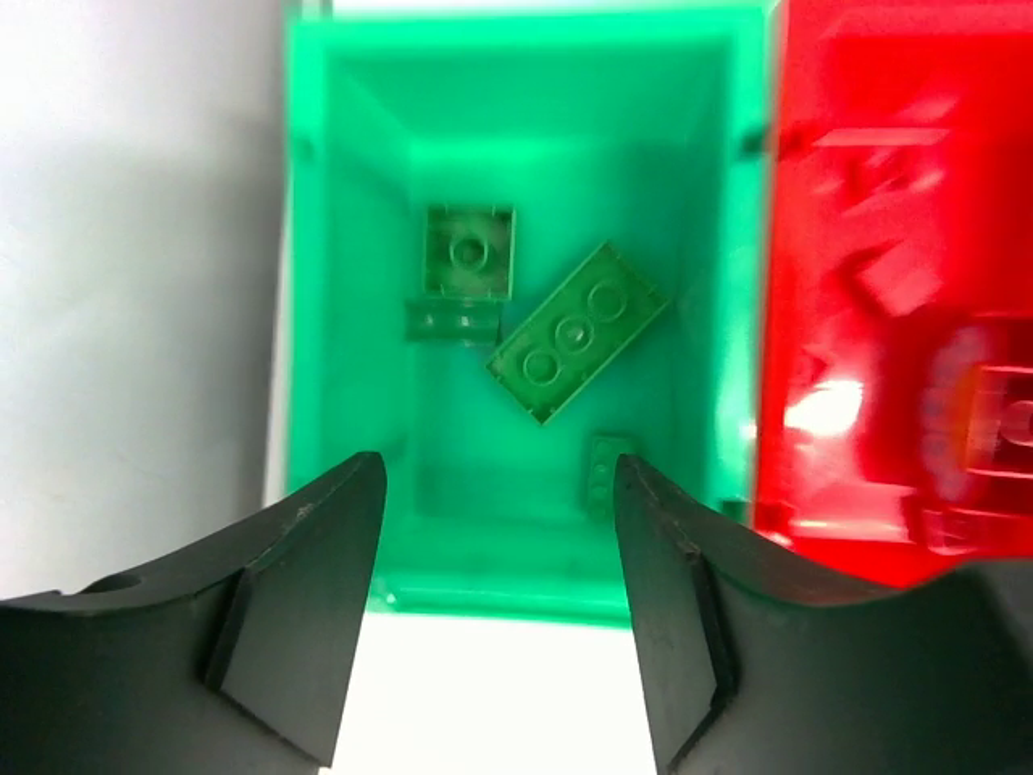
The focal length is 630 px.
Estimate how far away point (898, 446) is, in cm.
21.3
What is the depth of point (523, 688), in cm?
25.1
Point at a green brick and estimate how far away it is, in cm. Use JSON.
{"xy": [604, 305], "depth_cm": 22.1}
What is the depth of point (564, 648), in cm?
24.7
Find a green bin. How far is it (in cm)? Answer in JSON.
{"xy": [607, 128], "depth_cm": 20.9}
